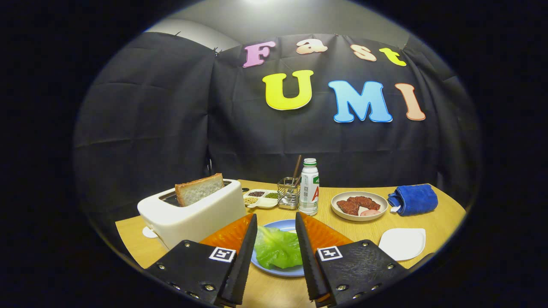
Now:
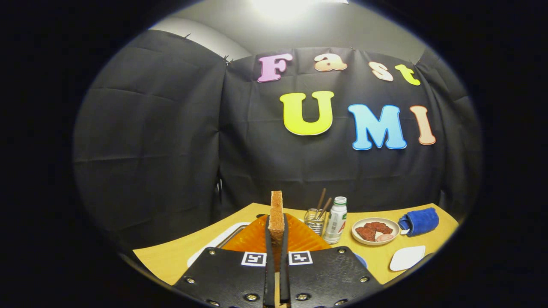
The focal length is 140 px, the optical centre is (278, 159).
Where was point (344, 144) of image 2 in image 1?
[325, 117]
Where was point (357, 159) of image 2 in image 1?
[339, 132]
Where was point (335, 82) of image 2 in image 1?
[316, 63]
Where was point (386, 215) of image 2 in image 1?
[373, 190]
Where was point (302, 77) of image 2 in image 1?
[284, 60]
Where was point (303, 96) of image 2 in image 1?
[284, 75]
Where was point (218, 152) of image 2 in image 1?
[207, 133]
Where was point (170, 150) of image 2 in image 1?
[161, 131]
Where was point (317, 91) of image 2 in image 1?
[297, 70]
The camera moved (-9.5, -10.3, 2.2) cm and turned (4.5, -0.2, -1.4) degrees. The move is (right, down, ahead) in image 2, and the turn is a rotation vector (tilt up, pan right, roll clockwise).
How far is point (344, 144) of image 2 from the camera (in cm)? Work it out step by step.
Match in image 1: (325, 117)
Lens distortion: too large to triangulate
Depth by eye: about 68.5 cm
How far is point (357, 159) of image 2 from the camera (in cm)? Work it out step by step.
Match in image 1: (339, 132)
Lens distortion: too large to triangulate
Depth by eye: about 66.1 cm
